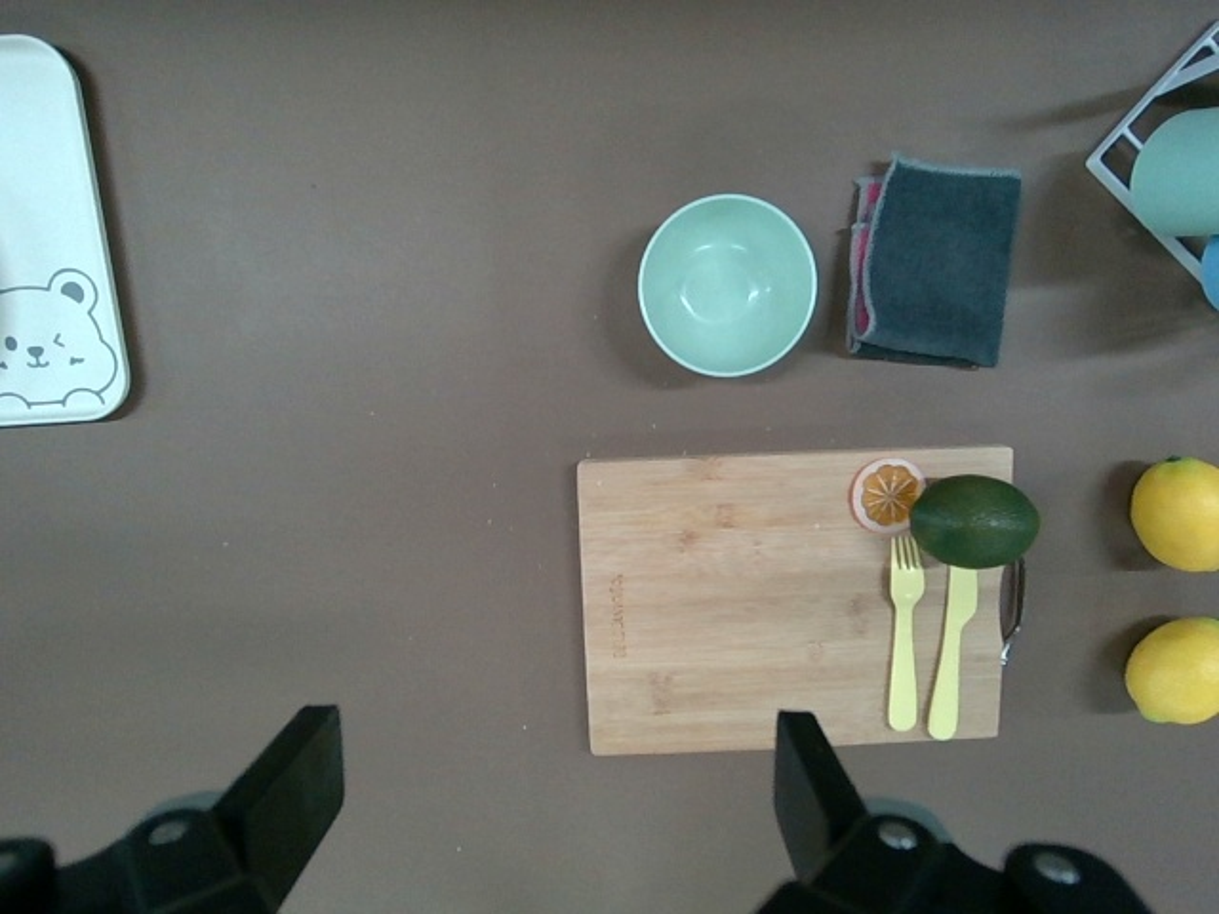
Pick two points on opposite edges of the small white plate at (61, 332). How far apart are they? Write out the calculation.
Real size ≈ 25.5 cm
Edges: (64, 61), (64, 421)
Apparent size = 421 − 61 = 360 px
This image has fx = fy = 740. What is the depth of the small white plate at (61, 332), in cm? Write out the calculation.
Distance = focal length × real size / apparent size = 740 × 25.5 / 360 = 52.4 cm
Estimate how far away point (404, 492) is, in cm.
57.0
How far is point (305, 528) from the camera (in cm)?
57.4
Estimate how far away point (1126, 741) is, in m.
0.60
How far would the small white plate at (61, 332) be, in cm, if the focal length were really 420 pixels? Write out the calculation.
Distance = focal length × real size / apparent size = 420 × 25.5 / 360 = 29.8 cm
